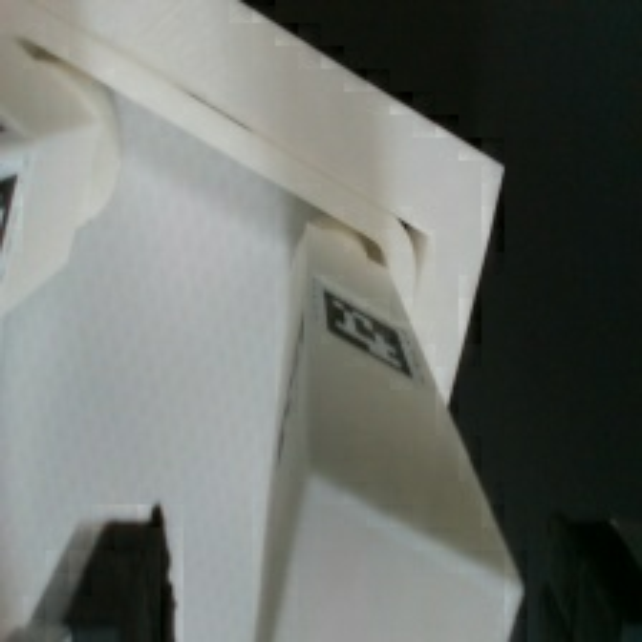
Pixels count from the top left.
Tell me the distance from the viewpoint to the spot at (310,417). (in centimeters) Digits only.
6.8
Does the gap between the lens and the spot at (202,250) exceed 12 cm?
yes
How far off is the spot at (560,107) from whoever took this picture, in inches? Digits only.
7.2
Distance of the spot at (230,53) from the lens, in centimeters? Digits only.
14.9
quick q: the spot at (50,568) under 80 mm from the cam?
no
